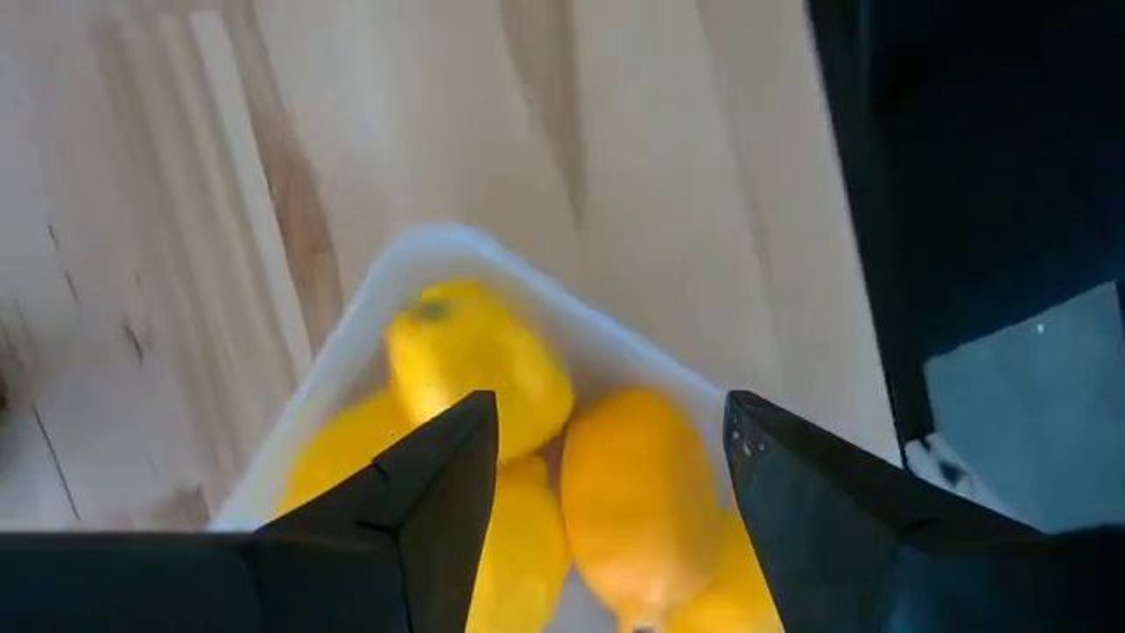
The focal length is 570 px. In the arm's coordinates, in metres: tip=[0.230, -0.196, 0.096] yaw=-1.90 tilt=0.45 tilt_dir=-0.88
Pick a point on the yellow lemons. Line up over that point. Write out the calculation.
Yellow lemons: pixel (475, 368)
Where the gripper would land: (553, 394)
Error right in the image ~ -0.023 m
Error up in the image ~ 0.008 m
Image right, in the arm's axes = (cos(yaw), sin(yaw)) = (cos(-1.90), sin(-1.90)) = (-0.323, -0.946)
Image up, in the arm's axes = (-sin(yaw), cos(yaw)) = (0.946, -0.323)
Move = error right * image right + error up * image up = -0.023 * (-0.323, -0.946) + 0.008 * (0.946, -0.323) = (0.015, 0.019) m
Target = tip + move = (0.230, -0.196) + (0.015, 0.019) = (0.245, -0.177) m
Length of the move = sqrt(0.015**2 + 0.019**2) = 0.024 m
Already lined up (within 0.02 m)? 0.024 >= 0.02, so no
